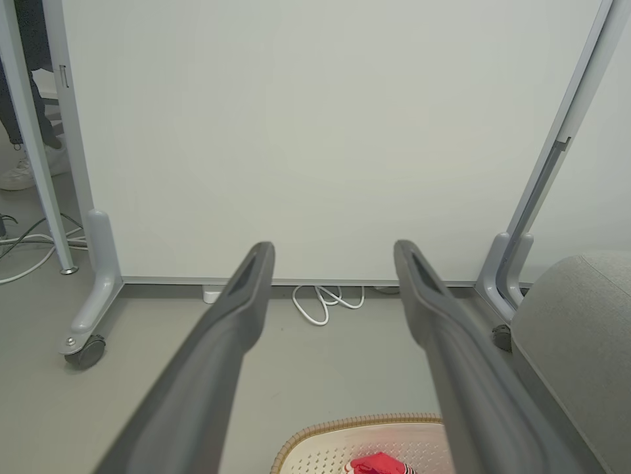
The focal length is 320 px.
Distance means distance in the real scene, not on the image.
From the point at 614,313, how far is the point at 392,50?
1.875 feet

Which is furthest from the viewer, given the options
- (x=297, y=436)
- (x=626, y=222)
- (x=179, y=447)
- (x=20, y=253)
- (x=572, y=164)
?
(x=20, y=253)

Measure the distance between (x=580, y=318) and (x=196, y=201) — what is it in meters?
0.741

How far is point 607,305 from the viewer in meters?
0.453

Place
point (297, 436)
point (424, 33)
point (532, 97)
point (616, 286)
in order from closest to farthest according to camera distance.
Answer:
point (297, 436), point (616, 286), point (424, 33), point (532, 97)

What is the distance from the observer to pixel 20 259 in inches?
35.44

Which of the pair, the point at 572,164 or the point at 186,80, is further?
the point at 572,164

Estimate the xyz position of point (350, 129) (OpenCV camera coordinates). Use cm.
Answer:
(7.2, -21.6, 63.4)

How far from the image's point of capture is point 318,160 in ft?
2.173

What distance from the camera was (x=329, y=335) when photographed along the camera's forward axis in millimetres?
769

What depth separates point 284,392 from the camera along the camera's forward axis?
63.7 centimetres

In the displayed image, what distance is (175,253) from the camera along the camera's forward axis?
2.445ft

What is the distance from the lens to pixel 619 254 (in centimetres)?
53.1

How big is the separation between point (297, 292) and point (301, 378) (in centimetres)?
26.4

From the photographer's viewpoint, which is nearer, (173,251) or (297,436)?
(297,436)

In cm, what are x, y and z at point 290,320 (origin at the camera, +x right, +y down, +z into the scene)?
(-5.9, 20.5, 80.0)

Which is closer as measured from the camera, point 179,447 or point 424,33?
point 179,447

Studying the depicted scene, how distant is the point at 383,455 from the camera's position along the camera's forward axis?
0.452 metres

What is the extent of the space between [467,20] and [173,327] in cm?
87.0

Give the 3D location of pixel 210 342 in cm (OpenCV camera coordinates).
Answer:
(-2.2, 2.3, 7.2)

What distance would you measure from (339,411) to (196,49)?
696 millimetres

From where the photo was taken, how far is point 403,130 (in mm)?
642

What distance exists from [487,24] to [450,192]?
342 mm
